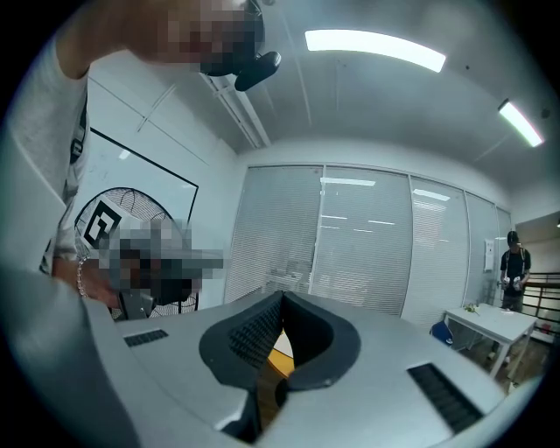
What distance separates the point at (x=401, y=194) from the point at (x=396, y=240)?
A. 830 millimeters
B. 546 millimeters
B
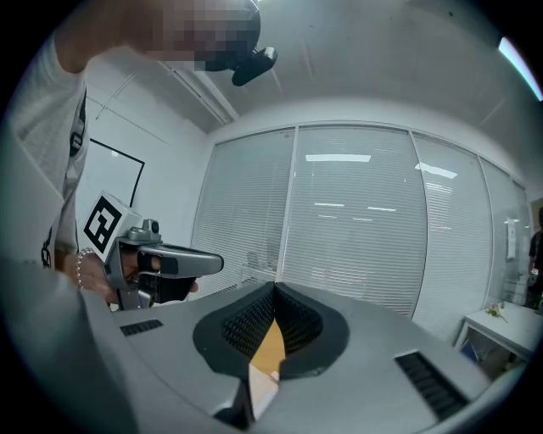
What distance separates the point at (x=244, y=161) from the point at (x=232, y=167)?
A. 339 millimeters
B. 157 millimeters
B
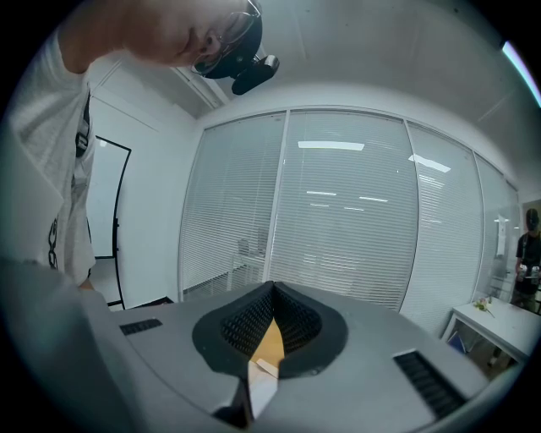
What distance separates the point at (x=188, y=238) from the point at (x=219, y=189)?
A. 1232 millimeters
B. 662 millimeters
B
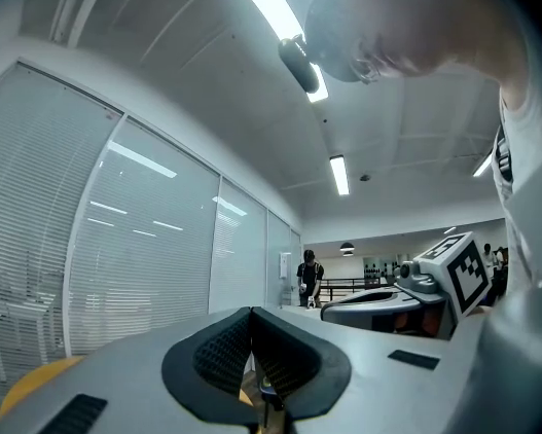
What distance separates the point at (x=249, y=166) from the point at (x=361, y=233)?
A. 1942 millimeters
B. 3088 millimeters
B
